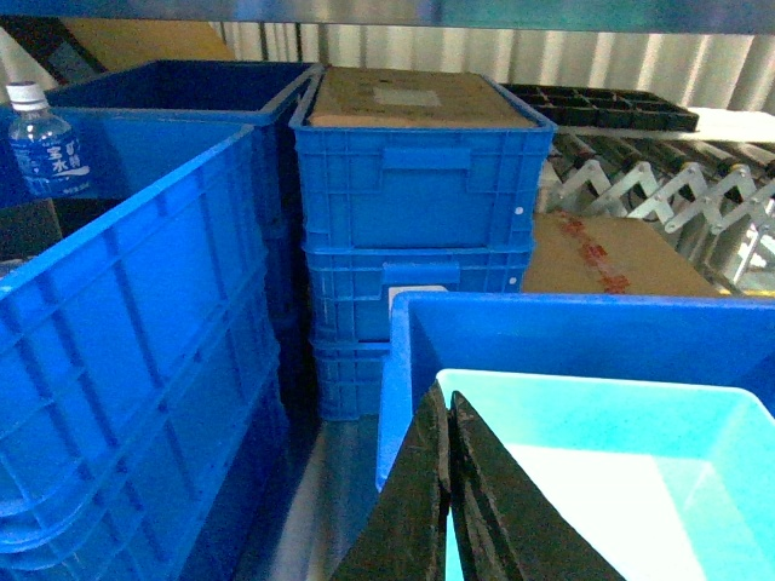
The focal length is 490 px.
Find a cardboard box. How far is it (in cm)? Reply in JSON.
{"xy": [356, 97], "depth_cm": 70.2}
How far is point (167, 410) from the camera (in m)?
0.423
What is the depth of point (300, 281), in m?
0.764
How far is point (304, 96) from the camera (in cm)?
68.4
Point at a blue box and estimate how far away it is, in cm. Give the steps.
Location: (380, 188)
Edge pixels: (299, 163), (543, 163)
Apparent size = 543 - 299 = 244 px
Real size ~ 29.6 cm
Depth = focal length * real size / apparent size = 490 * 29.6 / 244 = 59.4 cm
